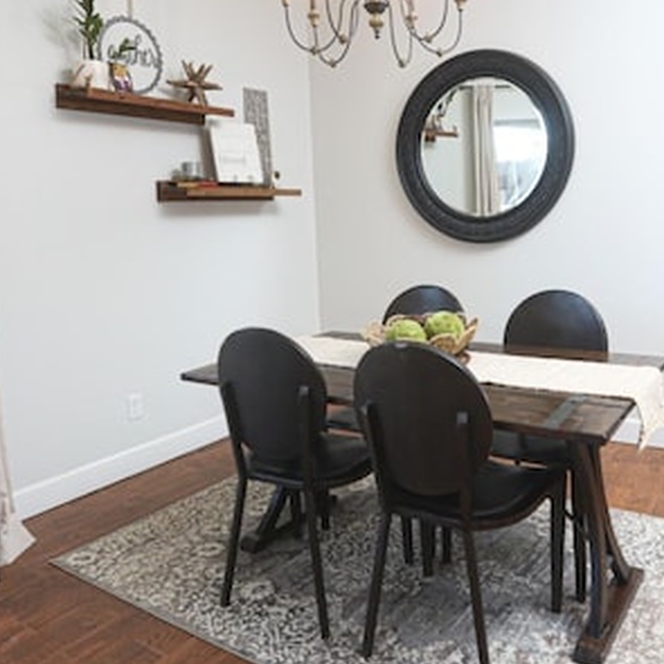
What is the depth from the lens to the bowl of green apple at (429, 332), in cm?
222.9
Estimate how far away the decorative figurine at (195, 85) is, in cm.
352.0
